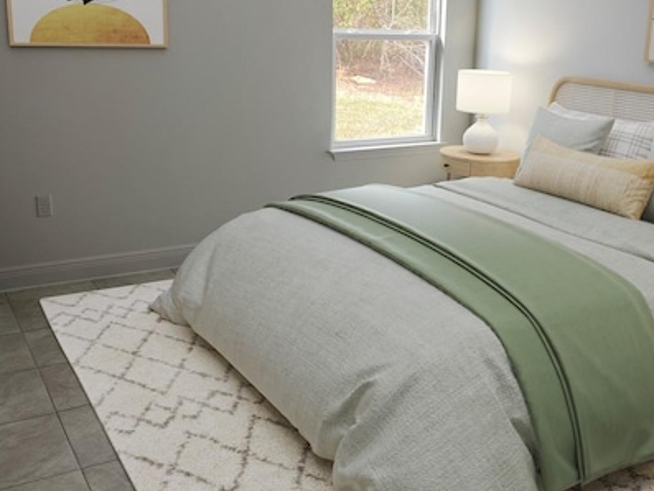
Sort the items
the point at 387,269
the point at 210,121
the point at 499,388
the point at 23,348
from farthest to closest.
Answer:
the point at 210,121
the point at 23,348
the point at 387,269
the point at 499,388

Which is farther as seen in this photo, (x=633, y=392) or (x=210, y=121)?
(x=210, y=121)

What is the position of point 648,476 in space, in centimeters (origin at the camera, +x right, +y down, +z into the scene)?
(105, 76, 260)

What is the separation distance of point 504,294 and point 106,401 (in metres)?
1.56

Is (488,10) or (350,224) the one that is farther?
(488,10)

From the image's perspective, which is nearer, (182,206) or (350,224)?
(350,224)

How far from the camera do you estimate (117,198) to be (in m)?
4.44

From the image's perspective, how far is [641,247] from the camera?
3003 mm

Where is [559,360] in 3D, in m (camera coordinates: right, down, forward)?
(0.69, 0.34, 2.37)

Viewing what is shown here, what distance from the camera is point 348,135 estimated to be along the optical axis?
16.7ft

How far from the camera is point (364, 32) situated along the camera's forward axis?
4.92 metres

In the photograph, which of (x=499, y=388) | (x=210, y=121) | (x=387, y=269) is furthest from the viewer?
(x=210, y=121)

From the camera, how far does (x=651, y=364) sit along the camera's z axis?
2499 mm

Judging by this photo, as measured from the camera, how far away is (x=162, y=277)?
4.50 metres

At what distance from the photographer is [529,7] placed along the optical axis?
4756mm

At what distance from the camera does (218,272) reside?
338 centimetres

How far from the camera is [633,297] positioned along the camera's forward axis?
261cm

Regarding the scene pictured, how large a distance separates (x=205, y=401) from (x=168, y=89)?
6.42 ft

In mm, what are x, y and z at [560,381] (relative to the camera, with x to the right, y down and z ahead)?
(690, 401, 2347)

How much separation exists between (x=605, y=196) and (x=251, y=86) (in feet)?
7.02

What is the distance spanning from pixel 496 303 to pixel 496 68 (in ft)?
9.69

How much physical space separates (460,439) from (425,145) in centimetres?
329

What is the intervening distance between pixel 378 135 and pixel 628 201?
2152 millimetres
